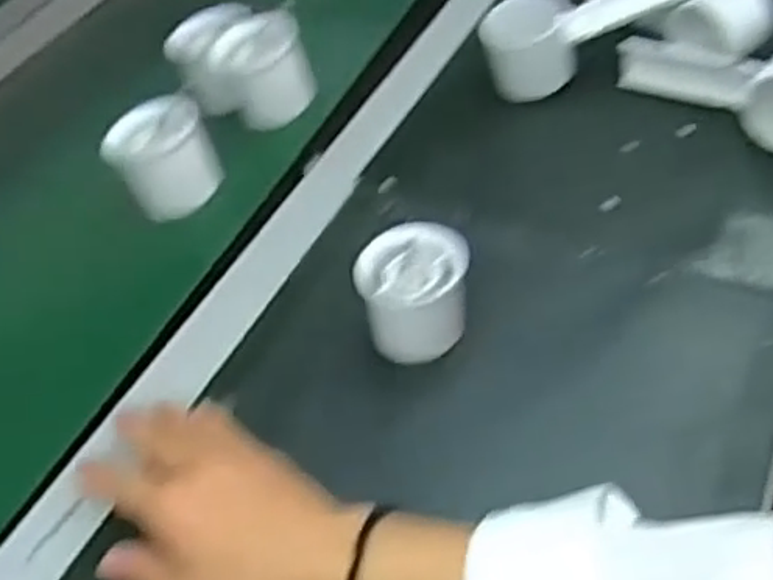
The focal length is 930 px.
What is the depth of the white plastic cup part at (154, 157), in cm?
60.6
